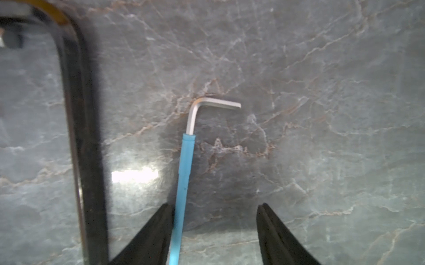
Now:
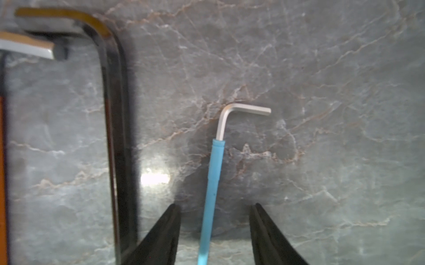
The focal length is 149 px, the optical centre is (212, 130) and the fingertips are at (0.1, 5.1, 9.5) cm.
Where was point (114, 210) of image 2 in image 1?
[80, 208]
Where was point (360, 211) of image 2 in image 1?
[326, 201]
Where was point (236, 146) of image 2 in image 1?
[207, 140]
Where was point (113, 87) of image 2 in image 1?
[72, 79]
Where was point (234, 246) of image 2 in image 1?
[208, 239]
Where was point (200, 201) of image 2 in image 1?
[172, 196]
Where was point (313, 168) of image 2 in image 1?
[283, 161]
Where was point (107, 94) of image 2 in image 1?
[67, 87]
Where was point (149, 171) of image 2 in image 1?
[119, 167]
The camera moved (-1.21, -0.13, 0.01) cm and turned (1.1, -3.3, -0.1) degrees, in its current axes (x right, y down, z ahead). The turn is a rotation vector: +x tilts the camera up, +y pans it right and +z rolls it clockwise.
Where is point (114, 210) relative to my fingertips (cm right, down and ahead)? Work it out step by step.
In image 1: (80, 208)
Lens distortion: small
Without the rotation = (80, 208) rotated by (-1.1, 3.3, 0.1) degrees = (93, 208)
Parallax in x = 93 - 114 = -21 px
Pixels from centre = 93 - 212 = -119 px
Depth = (focal length * move right - pixels from centre * move ahead) / parallax = (149 * (-1.21) - (-119) * 0.01) / (-21) = (-180.29 - (-1.19)) / (-21) = -179.1 / (-21) = 8.5 cm
Right of the camera ≈ -5.6 cm
Down from the camera ≈ 4.3 cm
Offset = (right, down, depth) - fingertips = (-5.6, 4.3, 8.5) - (0.1, 5.1, 9.5) = (-5.7, -0.8, -1.0) cm
Would closing now pinch that exact spot? no
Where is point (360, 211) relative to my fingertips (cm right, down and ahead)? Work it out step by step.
In image 1: (326, 201)
Lens distortion: small
Without the rotation = (326, 201) rotated by (-1.1, 3.3, 0.1) degrees = (341, 208)
Parallax in x = 341 - 360 = -19 px
Pixels from centre = 341 - 212 = 129 px
Depth = (focal length * move right - pixels from centre * move ahead) / parallax = (149 * (-1.21) - 129 * 0.01) / (-19) = (-180.29 - 1.29) / (-19) = -181.58 / (-19) = 9.6 cm
Right of the camera ≈ 9.6 cm
Down from the camera ≈ 4.9 cm
Offset = (right, down, depth) - fingertips = (9.6, 4.9, 9.6) - (0.1, 5.1, 9.5) = (9.5, -0.2, 0.1) cm
Would closing now pinch that exact spot? no
